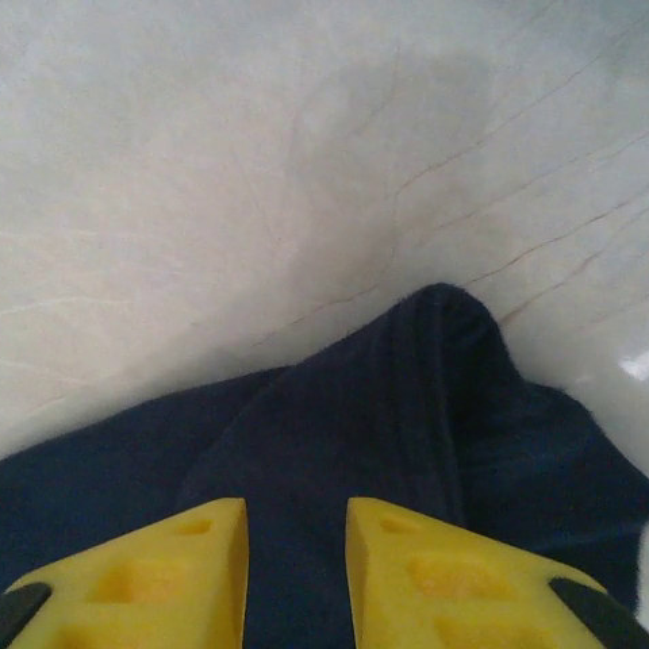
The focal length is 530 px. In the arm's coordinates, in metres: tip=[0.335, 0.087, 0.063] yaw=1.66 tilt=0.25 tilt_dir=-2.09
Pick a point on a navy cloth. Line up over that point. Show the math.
Navy cloth: pixel (427, 391)
Spot straight below the gripper: (329, 416)
Gap right in the picture: about 0.023 m
Gap up in the picture: about 0.010 m
Picture right, in the arm's axes = (cos(yaw), sin(yaw)) = (cos(1.66), sin(1.66)) = (-0.089, 0.996)
Picture up, in the arm's axes = (-sin(yaw), cos(yaw)) = (-0.996, -0.089)
Move = gap right * picture right + gap up * picture up = 0.023 * (-0.089, 0.996) + 0.010 * (-0.996, -0.089) = (-0.012, 0.022) m
Target = tip + move = (0.335, 0.087) + (-0.012, 0.022) = (0.323, 0.109) m
Distance to move = sqrt((-0.012)^2 + 0.022^2) = 0.025 m
Lined up to begin with (within 0.02 m)? 0.025 >= 0.02, so no
